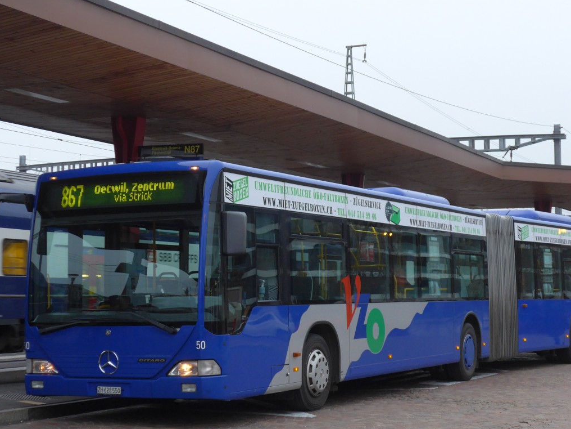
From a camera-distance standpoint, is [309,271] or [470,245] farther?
[470,245]

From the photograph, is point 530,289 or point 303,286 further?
point 530,289

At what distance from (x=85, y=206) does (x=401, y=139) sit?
1353 centimetres

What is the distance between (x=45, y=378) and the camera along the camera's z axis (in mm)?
10510

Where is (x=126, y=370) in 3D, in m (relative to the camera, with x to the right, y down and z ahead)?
(-1.73, 1.70, 10.06)

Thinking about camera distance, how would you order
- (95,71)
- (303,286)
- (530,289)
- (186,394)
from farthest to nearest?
(530,289)
(95,71)
(303,286)
(186,394)

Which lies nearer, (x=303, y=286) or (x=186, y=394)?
(x=186, y=394)

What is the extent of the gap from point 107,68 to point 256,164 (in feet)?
37.9

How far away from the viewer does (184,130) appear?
21.1 metres

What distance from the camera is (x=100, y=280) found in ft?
33.3

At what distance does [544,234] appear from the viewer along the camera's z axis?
64.0ft

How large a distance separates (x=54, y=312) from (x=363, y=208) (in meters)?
4.73

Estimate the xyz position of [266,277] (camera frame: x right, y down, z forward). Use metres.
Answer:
(-0.23, 0.73, 10.79)

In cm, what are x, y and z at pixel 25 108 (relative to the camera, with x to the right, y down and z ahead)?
(-525, -213, 1869)

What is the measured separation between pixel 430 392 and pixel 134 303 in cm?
593

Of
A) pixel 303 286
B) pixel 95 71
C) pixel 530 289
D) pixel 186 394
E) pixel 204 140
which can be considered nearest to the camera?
pixel 186 394

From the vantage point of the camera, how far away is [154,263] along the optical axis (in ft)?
32.7

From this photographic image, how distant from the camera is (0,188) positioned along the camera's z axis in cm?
1841

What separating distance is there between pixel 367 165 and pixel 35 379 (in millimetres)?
16695

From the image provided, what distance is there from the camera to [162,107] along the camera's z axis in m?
18.4

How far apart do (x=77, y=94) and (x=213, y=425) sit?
28.2ft

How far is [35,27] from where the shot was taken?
42.8 ft

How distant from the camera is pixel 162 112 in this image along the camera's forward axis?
18.8m
